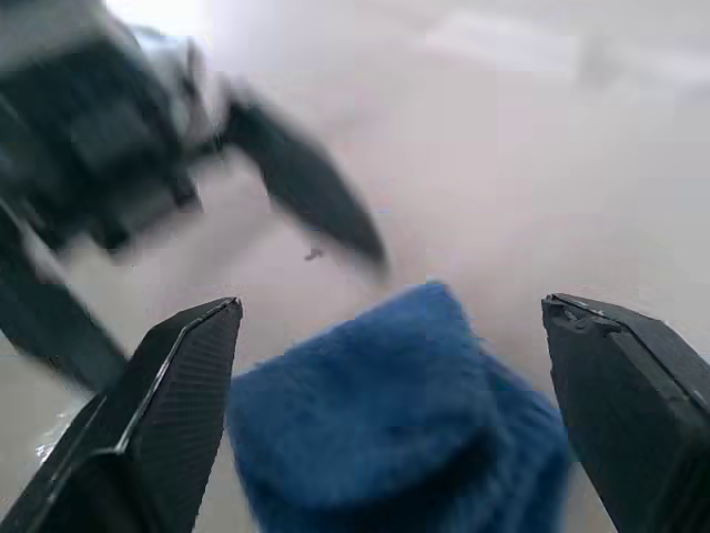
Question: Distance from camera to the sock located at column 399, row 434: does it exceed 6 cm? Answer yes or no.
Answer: yes

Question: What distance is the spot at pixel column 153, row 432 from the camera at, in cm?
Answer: 6.1 cm

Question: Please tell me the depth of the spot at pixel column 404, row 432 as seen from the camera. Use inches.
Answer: 4.3 in

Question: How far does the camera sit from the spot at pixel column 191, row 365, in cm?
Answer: 7.3 cm

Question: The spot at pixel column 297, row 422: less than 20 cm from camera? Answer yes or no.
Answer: yes

